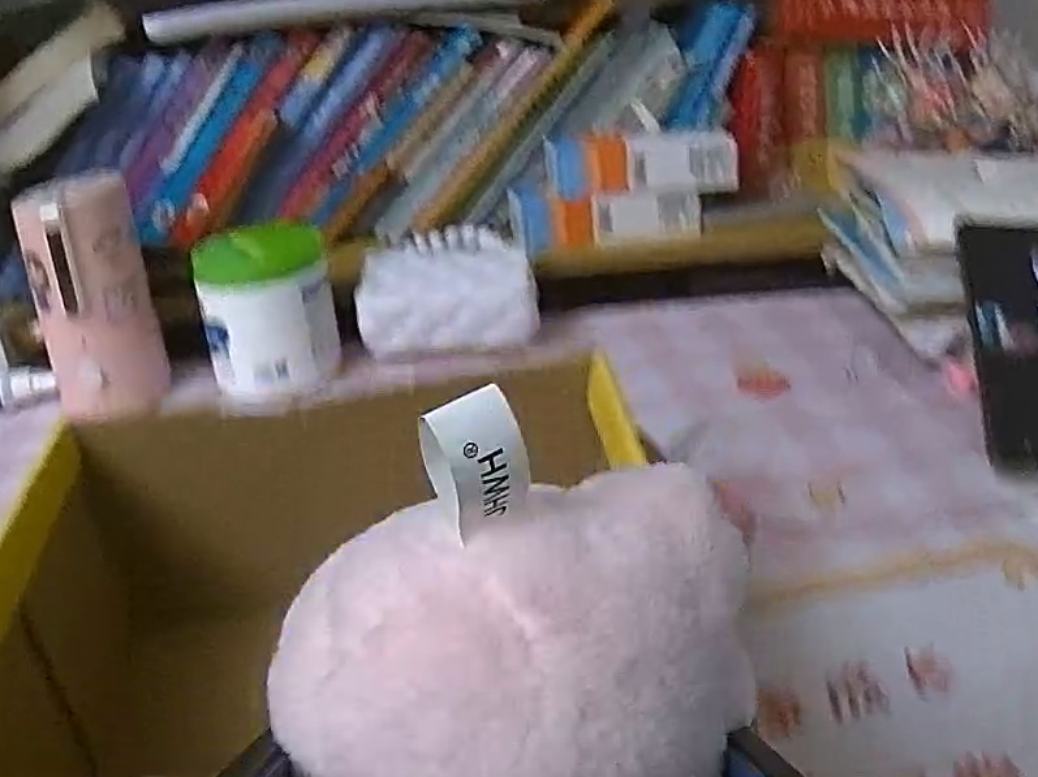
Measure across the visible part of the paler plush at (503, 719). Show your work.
True size ≈ 6.2 cm
Edge pixels: (277, 740), (752, 698)
Size in pixels = √((752 − 277)² + (740 − 698)²) = 477 px
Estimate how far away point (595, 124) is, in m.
0.739
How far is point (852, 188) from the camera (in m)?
0.681
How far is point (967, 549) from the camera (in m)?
0.461
